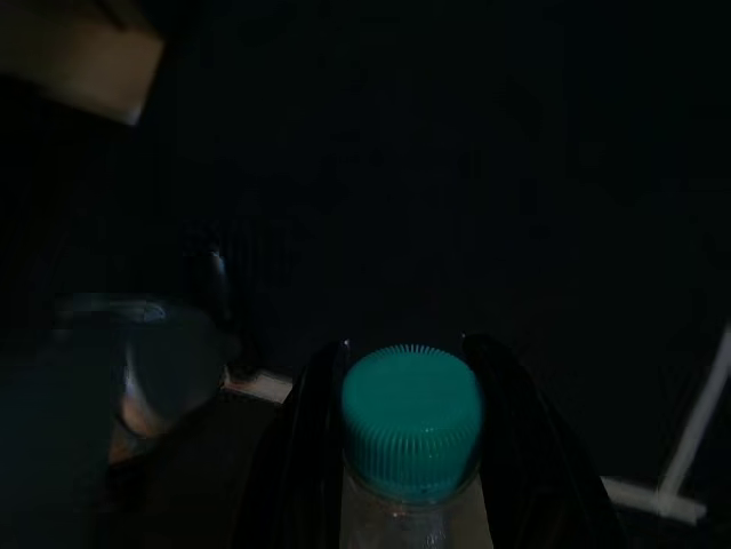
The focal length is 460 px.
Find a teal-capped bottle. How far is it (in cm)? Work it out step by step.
Location: (412, 397)
Edge pixels: (344, 447), (480, 447)
Size in pixels = 480 - 344 = 136 px
Physical size ≈ 2.3 cm
Depth = focal length × physical size / size in pixels = 460 × 2.3 / 136 = 7.8 cm
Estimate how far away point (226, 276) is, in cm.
61.1
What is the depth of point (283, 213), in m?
0.626
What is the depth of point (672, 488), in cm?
60.2
